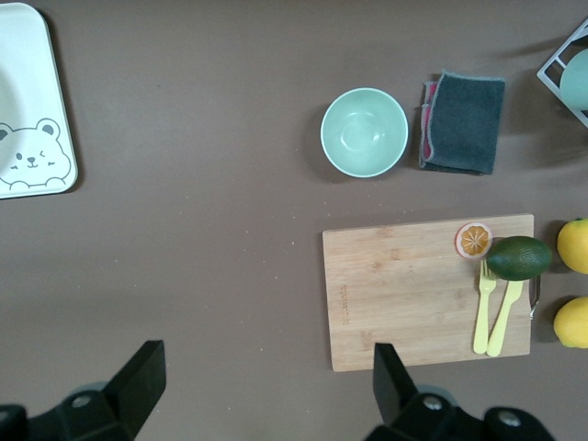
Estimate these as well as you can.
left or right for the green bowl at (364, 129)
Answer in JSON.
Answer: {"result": "right"}
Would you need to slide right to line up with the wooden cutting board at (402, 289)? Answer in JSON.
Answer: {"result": true}
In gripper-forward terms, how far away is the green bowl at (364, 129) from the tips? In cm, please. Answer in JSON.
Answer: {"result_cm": 37.2}
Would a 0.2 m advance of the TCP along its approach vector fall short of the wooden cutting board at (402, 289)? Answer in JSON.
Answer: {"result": true}
